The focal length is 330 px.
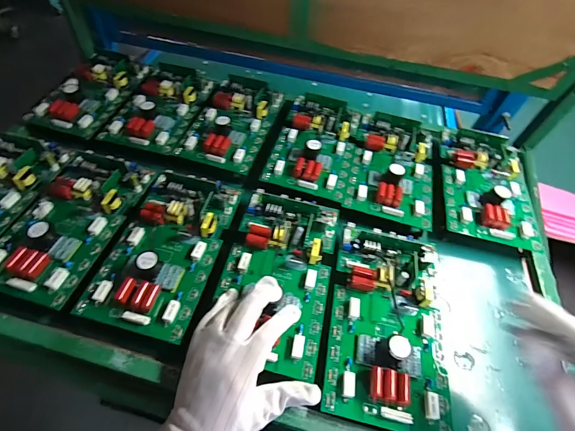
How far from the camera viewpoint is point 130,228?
0.408 m

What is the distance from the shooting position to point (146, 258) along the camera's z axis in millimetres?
354

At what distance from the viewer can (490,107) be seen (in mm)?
691

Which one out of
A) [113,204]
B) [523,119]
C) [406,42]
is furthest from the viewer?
[523,119]

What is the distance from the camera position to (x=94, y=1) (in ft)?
1.975

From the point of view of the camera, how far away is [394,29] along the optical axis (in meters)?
0.516

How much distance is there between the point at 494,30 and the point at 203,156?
449 millimetres

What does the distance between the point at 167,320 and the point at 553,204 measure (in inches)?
49.91

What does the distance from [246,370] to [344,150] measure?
371mm

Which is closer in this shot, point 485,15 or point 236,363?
point 236,363

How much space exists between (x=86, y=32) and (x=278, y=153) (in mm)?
505

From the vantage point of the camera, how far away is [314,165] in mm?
496

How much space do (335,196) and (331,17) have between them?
10.89 inches

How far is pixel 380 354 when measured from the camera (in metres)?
0.353

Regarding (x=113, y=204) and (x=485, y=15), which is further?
(x=485, y=15)

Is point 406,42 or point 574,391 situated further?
point 406,42

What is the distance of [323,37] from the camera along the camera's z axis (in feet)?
1.733

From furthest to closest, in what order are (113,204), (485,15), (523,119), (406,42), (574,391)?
(523,119)
(406,42)
(485,15)
(113,204)
(574,391)

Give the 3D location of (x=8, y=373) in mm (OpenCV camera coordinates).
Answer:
(-922, 522, 1025)

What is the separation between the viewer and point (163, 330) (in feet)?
1.121

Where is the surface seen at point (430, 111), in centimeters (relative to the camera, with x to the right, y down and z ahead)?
(36.6, -26.7, 87.7)

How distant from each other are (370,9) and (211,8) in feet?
1.203

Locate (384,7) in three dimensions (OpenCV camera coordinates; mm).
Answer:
(142, -307, 499)
